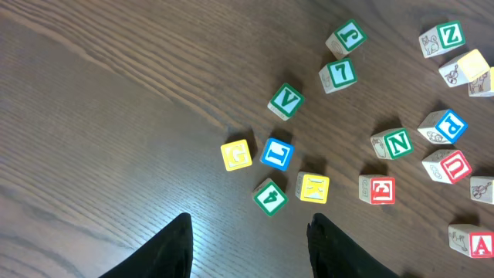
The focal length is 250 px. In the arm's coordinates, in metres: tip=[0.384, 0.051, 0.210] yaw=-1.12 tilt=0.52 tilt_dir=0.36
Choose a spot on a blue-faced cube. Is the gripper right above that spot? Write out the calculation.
Blue-faced cube: at (279, 150)
Where the gripper would land: (239, 176)
Error right in the image ≈ 0.045 m
Error up in the image ≈ 0.033 m
Image right, in the arm's axes = (cos(yaw), sin(yaw)) = (cos(-1.12), sin(-1.12)) = (0.436, -0.900)
Image up, in the arm's axes = (-sin(yaw), cos(yaw)) = (0.900, 0.436)
Move = error right × image right + error up × image up = 0.045 × (0.436, -0.900) + 0.033 × (0.900, 0.436) = (0.049, -0.026) m
New position = tip + move = (0.384, 0.051) + (0.049, -0.026) = (0.433, 0.025) m
Length of the move = √(0.049² + (-0.026)²) = 0.055 m
Lined up (within 0.02 m)? 0.055 ≥ 0.02, so no
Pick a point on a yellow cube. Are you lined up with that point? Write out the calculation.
Yellow cube: at (235, 154)
Where the gripper would land: (239, 176)
Error right in the image ≈ -0.003 m
Error up in the image ≈ 0.027 m
Image right, in the arm's axes = (cos(yaw), sin(yaw)) = (cos(-1.12), sin(-1.12)) = (0.436, -0.900)
Image up, in the arm's axes = (-sin(yaw), cos(yaw)) = (0.900, 0.436)
Move = error right × image right + error up × image up = -0.003 × (0.436, -0.900) + 0.027 × (0.900, 0.436) = (0.023, 0.014) m
New position = tip + move = (0.384, 0.051) + (0.023, 0.014) = (0.407, 0.065) m
Length of the move = √(0.023² + 0.014²) = 0.027 m
Lined up (within 0.02 m)? 0.027 ≥ 0.02, so no
